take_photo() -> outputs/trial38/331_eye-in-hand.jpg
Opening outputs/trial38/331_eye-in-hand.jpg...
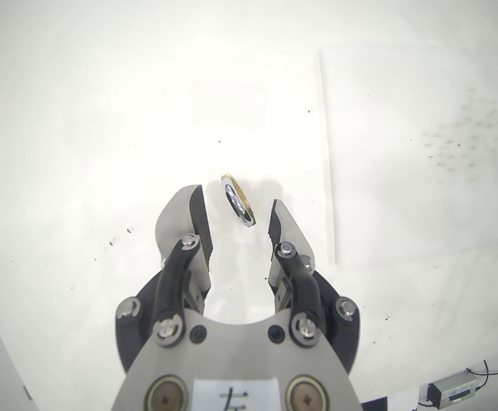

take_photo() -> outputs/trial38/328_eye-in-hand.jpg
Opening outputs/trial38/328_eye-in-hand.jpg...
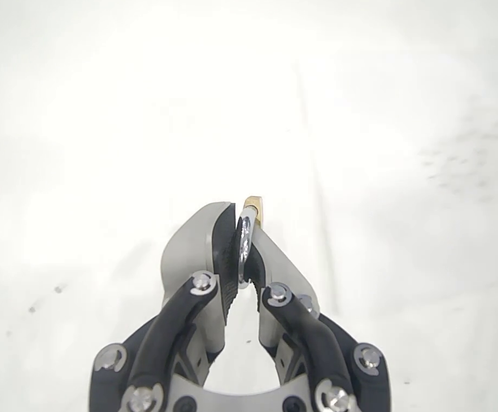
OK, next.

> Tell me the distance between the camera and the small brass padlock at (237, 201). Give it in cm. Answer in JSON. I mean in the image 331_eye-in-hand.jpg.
{"answer_cm": 14.6}
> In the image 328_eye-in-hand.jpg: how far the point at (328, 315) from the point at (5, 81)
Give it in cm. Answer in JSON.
{"answer_cm": 30.5}
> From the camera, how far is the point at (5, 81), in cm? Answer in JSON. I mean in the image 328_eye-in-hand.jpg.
{"answer_cm": 19.0}
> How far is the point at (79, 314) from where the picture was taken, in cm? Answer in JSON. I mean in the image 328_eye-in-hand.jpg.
{"answer_cm": 17.8}
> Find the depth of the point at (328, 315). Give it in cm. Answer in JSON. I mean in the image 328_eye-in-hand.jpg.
{"answer_cm": 19.5}
